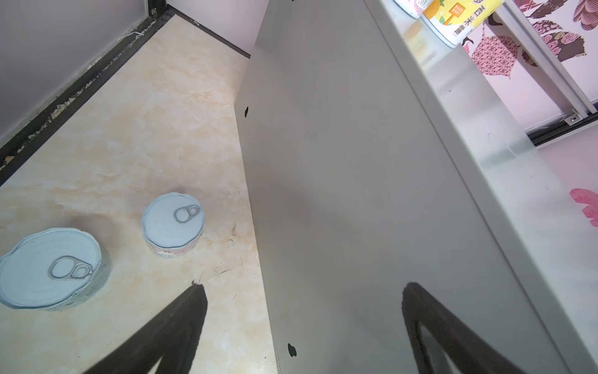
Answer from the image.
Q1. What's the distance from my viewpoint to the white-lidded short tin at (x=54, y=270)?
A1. Seen from the camera, the white-lidded short tin at (x=54, y=270) lies at a depth of 21.3 centimeters.

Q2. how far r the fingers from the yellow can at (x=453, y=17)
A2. Right now, the yellow can at (x=453, y=17) is 28.5 centimeters from the gripper tips.

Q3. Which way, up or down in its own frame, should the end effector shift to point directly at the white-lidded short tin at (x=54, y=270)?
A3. For pointing at the white-lidded short tin at (x=54, y=270), the required vertical shift in the gripper's frame is down.

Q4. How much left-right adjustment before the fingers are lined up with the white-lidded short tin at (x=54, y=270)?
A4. In the left-right direction, the white-lidded short tin at (x=54, y=270) is displaced from the claw by 25.1 centimeters to the left.

